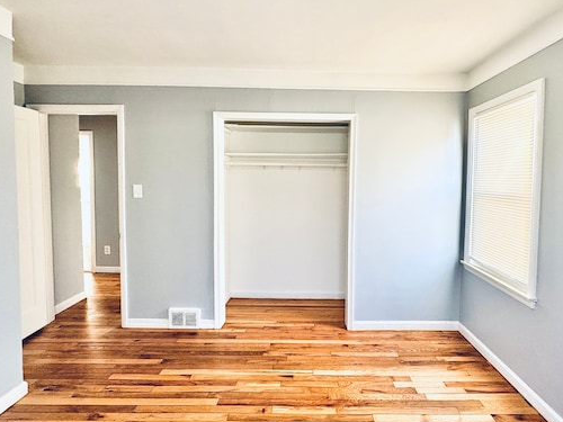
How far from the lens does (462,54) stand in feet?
7.86

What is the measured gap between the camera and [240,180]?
3997 millimetres

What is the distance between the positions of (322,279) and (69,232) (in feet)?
9.28

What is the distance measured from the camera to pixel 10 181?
222cm

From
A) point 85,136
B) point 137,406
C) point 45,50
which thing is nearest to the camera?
point 137,406

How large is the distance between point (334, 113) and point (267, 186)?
1329 millimetres

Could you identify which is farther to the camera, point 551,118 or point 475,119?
point 475,119

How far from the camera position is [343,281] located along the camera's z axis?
4.00 meters

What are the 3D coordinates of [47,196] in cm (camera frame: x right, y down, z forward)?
(-218, -15, 337)

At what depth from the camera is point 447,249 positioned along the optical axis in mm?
3017

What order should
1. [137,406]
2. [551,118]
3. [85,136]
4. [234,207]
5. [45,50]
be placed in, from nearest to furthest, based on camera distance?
[551,118] → [137,406] → [45,50] → [234,207] → [85,136]

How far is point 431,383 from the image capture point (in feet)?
7.64

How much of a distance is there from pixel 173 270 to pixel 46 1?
2176 mm

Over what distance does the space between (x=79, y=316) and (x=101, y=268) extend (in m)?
1.82

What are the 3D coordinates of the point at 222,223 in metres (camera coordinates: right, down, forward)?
(-0.54, 0.11, 3.22)

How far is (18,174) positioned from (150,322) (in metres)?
1.68

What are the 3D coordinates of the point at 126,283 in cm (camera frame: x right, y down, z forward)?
(-141, 65, 327)

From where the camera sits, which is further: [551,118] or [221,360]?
[221,360]

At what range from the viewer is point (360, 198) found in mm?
3030

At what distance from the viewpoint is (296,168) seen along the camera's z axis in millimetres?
3918

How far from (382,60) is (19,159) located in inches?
122

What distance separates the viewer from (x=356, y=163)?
3.00 m

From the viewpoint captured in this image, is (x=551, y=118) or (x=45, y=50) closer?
(x=551, y=118)
